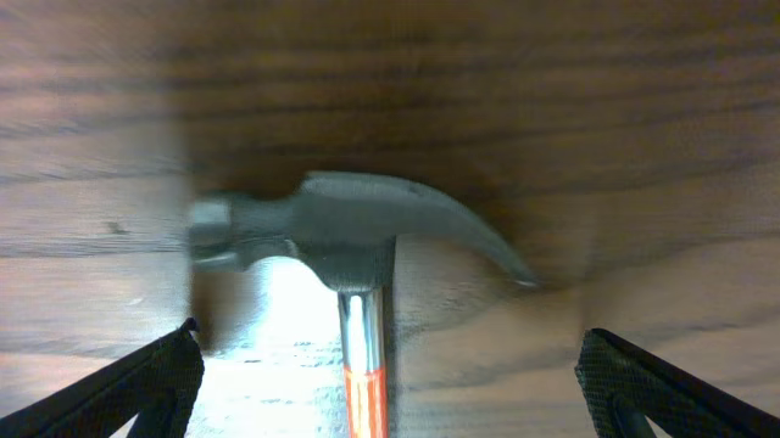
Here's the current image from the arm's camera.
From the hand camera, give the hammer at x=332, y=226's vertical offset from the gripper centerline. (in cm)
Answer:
3.9 centimeters up.
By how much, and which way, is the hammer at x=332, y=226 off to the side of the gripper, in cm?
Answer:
Probably 1.0 centimeters to the left.
